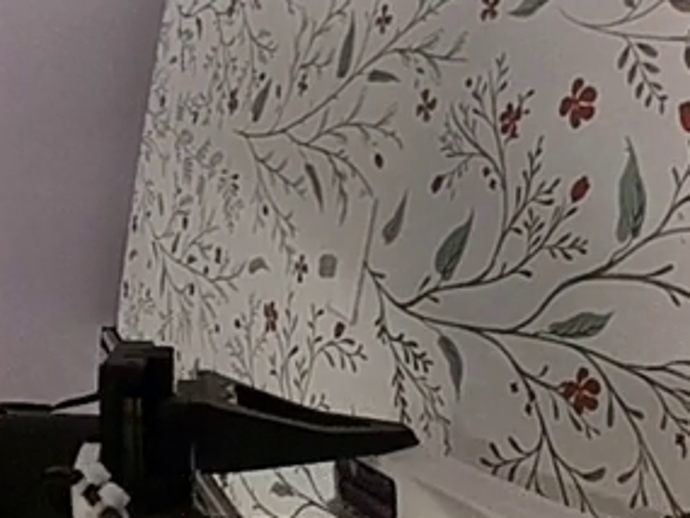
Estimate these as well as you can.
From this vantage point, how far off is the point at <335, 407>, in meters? ~0.402 m
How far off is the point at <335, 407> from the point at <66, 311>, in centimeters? ~49.6 cm
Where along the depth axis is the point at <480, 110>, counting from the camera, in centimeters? ~31.6 cm
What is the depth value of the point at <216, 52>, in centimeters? ~59.2 cm
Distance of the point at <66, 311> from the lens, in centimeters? ~81.3 cm
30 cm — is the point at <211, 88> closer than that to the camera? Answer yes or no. no
